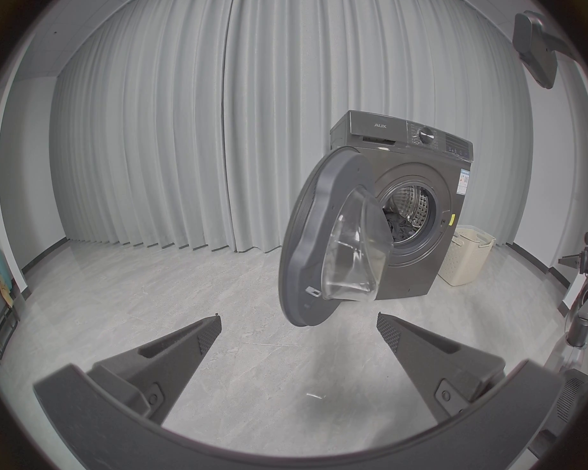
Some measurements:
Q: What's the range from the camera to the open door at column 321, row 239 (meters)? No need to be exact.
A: 0.26 m
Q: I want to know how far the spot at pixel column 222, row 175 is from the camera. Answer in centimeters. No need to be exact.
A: 101 cm
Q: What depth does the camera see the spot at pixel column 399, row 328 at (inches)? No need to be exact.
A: 3 in
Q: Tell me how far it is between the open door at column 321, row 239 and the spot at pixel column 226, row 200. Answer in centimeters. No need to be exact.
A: 99 cm
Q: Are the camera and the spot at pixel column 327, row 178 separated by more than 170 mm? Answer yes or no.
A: yes
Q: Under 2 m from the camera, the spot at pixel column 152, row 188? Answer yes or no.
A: yes
